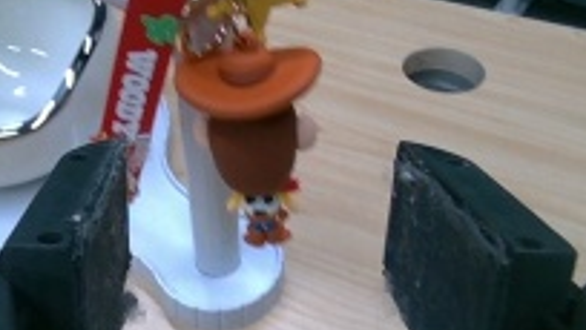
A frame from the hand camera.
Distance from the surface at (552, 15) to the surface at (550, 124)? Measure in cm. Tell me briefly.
Best guess: 144 cm.

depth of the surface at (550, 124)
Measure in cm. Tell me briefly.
37 cm, roughly.

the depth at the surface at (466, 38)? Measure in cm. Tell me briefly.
Roughly 43 cm from the viewpoint.

